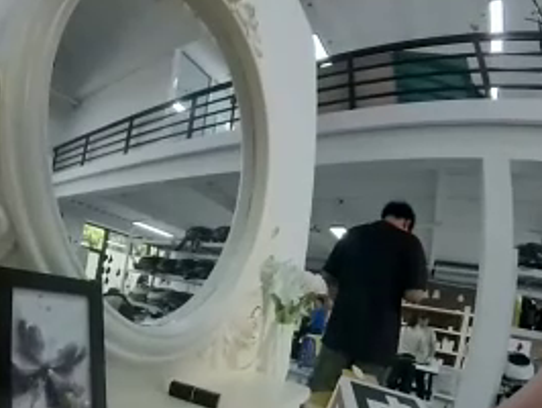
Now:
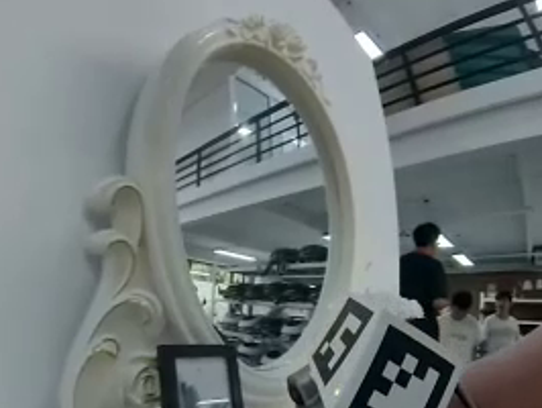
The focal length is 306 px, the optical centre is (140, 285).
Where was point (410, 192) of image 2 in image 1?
[327, 192]
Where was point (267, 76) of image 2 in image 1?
[200, 17]
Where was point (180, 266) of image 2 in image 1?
[39, 177]
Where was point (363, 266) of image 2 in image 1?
[270, 230]
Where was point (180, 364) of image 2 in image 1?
[20, 295]
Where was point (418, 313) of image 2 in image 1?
[321, 289]
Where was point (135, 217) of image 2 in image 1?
out of view
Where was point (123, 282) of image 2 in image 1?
out of view
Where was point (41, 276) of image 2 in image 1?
out of view
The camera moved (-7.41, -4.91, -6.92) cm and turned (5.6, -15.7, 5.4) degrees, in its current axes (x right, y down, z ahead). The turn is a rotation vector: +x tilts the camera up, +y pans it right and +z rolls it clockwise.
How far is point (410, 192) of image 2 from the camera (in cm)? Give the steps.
Same point in image 1: (327, 192)
Lens distortion: too large to triangulate
Estimated depth ≈ 281.5 cm
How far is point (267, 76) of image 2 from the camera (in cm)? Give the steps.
Same point in image 1: (200, 17)
Lens distortion: too large to triangulate
Estimated depth ≈ 53.2 cm
